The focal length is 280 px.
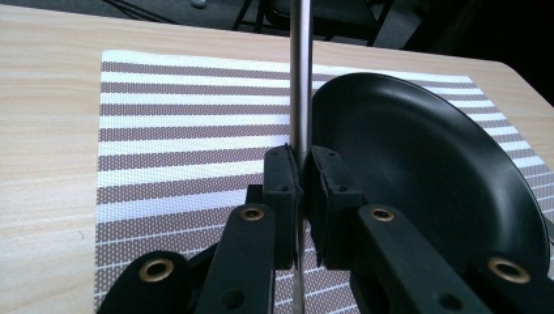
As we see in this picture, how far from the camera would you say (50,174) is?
165 mm

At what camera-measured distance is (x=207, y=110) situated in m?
0.226

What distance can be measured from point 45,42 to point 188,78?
0.360 feet

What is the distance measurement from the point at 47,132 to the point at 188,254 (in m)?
0.120

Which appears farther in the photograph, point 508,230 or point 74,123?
point 508,230

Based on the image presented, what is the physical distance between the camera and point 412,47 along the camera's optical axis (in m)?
1.417

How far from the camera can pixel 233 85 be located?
25.0 cm

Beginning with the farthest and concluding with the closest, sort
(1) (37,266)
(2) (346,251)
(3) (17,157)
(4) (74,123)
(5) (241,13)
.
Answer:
(5) (241,13)
(4) (74,123)
(3) (17,157)
(1) (37,266)
(2) (346,251)

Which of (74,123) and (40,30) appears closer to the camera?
(74,123)

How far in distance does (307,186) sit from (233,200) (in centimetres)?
10.0

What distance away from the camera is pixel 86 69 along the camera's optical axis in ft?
0.704

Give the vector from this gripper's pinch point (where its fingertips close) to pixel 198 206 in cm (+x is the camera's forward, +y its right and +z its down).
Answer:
(6.6, -6.0, 2.3)

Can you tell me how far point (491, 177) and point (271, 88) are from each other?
21.8 centimetres

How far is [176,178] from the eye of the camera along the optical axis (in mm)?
186

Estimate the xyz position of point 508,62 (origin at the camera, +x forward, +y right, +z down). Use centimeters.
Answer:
(109.7, 90.4, -37.1)

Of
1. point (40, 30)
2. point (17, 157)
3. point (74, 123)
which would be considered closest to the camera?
point (17, 157)

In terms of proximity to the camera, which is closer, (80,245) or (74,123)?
(80,245)

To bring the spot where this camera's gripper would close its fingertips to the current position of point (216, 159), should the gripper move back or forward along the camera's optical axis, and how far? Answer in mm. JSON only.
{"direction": "forward", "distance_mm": 89}

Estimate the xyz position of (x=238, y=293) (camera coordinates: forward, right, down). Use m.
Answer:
(0.050, -0.007, 0.024)

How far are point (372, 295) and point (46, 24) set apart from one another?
0.984ft

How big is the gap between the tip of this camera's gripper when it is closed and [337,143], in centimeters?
12.7

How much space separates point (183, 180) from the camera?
18.7 centimetres

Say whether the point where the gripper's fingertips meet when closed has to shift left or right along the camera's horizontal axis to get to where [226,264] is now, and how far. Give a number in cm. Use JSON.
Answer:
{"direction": "left", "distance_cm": 1.9}

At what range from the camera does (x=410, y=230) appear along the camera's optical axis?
65mm

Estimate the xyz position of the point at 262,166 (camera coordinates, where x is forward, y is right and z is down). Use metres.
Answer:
(0.210, -0.011, 0.007)

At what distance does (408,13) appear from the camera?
2.101 metres

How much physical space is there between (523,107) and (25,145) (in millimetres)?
551
